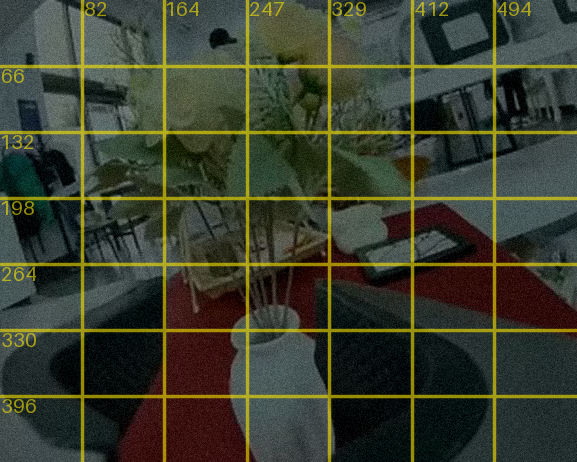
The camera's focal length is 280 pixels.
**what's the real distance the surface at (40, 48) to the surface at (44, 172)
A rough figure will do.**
218 centimeters.

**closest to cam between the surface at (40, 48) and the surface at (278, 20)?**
The surface at (278, 20).

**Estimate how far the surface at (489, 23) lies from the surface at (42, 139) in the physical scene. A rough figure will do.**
406 centimeters.

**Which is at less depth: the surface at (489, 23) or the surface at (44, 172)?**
The surface at (489, 23).

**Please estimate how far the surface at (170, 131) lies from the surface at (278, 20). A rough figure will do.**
8 centimeters.

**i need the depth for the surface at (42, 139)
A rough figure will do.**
255 centimeters.

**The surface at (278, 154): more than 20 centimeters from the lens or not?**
No.

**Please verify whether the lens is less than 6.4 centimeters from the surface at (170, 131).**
No.

